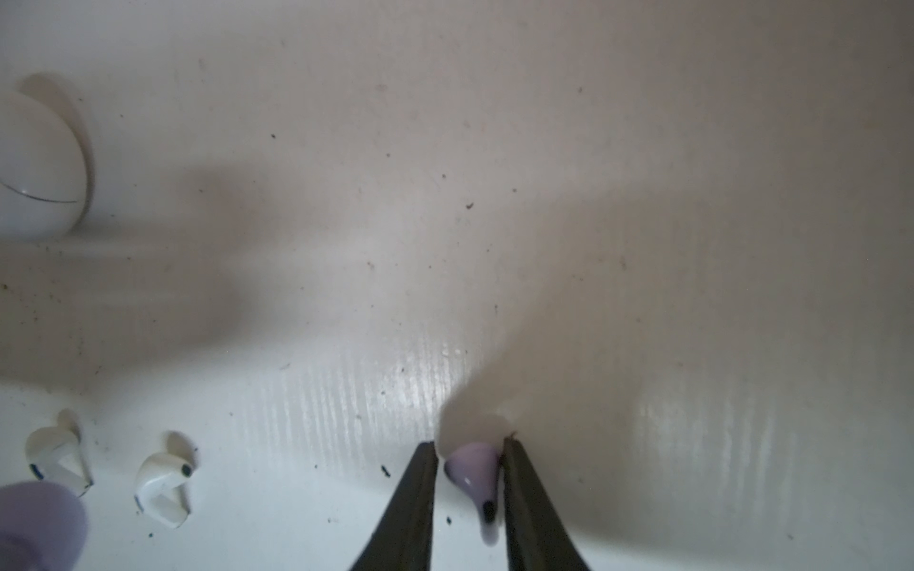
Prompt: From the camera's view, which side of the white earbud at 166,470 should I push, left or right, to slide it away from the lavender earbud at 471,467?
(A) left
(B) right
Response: (B)

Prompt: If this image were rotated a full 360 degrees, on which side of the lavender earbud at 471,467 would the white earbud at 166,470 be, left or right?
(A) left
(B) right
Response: (A)

